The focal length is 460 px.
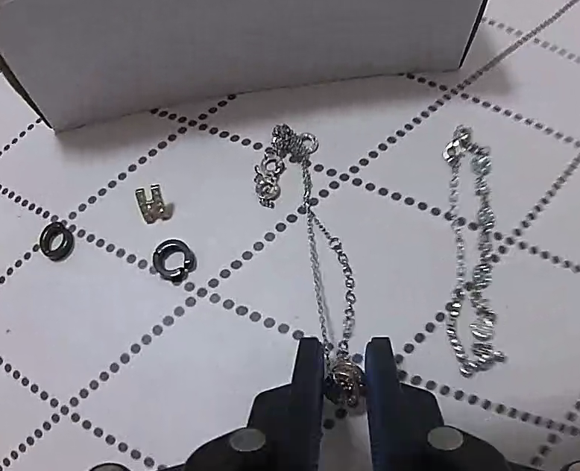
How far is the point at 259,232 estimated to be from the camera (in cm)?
15.5

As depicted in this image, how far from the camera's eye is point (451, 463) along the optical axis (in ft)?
0.219

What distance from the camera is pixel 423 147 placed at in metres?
0.165

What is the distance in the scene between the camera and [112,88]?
0.162m

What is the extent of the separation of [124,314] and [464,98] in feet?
0.510

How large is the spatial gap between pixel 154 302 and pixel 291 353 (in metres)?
0.048

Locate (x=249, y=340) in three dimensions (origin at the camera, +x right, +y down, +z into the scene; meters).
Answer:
(-0.013, 0.033, 0.140)

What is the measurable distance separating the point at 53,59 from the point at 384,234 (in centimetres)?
13.4

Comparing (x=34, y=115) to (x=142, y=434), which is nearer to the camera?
(x=142, y=434)

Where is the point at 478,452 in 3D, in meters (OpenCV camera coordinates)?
(0.031, 0.038, 0.067)

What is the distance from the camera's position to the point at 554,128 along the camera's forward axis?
0.167 meters

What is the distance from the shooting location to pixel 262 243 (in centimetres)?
15.3

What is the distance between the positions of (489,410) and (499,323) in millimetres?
29

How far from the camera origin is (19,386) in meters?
0.136

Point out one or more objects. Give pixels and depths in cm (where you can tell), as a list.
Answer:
- thin silver necklace [319,232]
- open white cardboard box [233,24]: 14.4 cm
- table [2,359]: 14.0 cm
- sparkly link bracelet [472,255]

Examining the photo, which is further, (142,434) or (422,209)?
(422,209)

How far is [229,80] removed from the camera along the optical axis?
6.74 inches
